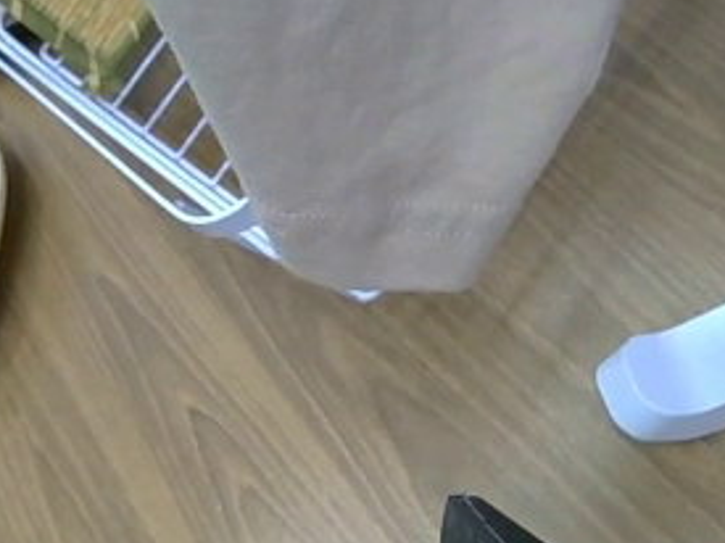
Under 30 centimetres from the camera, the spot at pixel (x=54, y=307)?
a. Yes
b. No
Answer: b. No
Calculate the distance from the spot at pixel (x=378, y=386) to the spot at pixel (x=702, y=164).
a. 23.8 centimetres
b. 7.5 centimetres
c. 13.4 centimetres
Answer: c. 13.4 centimetres
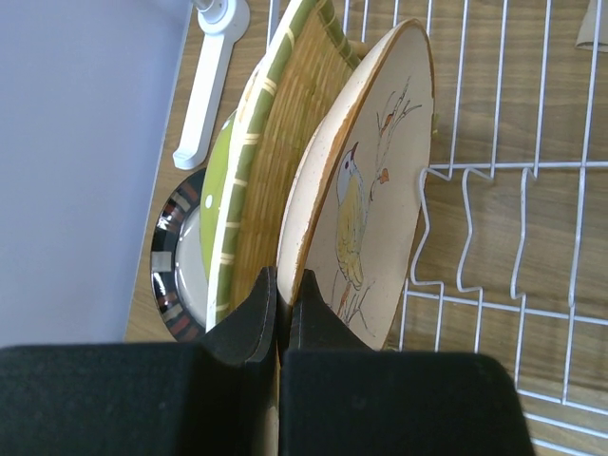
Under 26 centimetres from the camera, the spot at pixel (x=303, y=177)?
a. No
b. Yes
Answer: b. Yes
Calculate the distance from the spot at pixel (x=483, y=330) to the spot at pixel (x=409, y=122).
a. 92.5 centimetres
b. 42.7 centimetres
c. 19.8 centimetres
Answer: c. 19.8 centimetres
